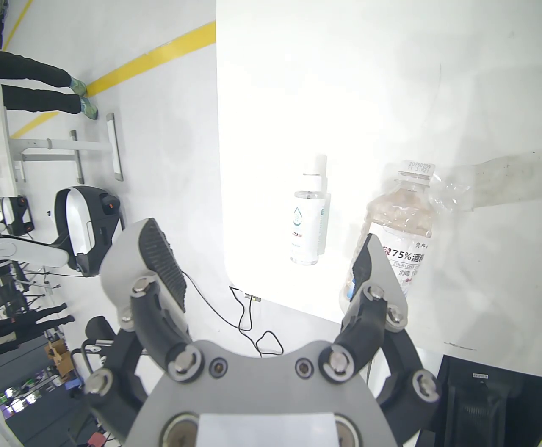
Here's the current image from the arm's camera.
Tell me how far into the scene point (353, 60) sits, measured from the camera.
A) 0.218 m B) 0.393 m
A
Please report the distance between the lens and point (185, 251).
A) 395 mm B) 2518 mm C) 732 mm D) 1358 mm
D
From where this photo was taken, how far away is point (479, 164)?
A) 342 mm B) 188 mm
B
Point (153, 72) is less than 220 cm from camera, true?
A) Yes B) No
A
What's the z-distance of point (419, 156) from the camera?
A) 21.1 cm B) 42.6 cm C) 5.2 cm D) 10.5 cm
A
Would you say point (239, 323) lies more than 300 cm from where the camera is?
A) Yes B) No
B
